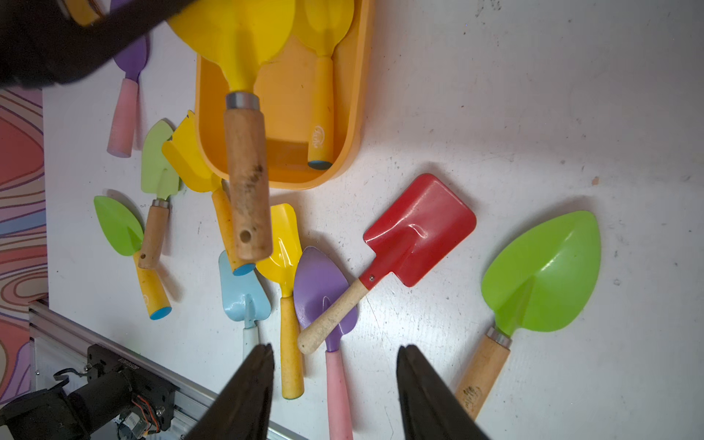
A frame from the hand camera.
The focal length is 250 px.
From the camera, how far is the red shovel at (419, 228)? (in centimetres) The depth is 23.7 cm.
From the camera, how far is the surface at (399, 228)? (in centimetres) The depth is 24.5 cm.
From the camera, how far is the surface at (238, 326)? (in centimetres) The depth is 33.0 cm.
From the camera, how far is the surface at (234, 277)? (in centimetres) The depth is 30.6 cm.
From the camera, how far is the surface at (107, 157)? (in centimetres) The depth is 39.0 cm.
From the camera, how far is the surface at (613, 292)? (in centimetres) The depth is 20.1 cm.
